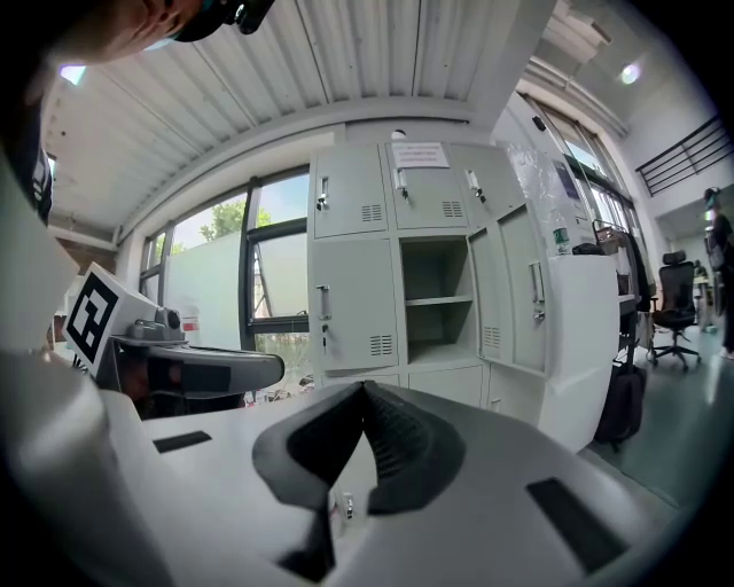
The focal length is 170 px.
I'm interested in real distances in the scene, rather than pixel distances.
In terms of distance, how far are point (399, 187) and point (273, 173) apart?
164.2 centimetres

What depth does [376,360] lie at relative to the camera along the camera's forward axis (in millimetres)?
524

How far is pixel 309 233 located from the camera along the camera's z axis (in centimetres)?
58.3

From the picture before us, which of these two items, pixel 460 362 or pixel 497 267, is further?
pixel 460 362

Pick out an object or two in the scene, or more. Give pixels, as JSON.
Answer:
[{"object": "door", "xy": [530, 299]}]

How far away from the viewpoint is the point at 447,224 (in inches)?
21.31

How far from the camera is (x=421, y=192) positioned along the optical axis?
1.829 feet

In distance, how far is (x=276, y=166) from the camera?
1362 mm

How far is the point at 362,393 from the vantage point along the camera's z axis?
0.102m

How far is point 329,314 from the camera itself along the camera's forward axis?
20.79 inches

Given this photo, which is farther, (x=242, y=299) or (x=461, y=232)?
(x=242, y=299)

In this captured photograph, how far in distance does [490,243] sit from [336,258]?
478mm

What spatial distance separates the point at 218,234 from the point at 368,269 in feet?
6.531

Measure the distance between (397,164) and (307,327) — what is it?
1182 millimetres

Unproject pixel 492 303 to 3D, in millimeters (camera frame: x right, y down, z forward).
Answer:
(382, 19, 455)

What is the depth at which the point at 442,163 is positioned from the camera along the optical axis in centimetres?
55.6

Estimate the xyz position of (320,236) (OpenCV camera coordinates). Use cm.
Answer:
(-15.9, -21.1, 57.7)

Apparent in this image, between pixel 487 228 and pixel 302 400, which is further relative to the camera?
pixel 487 228
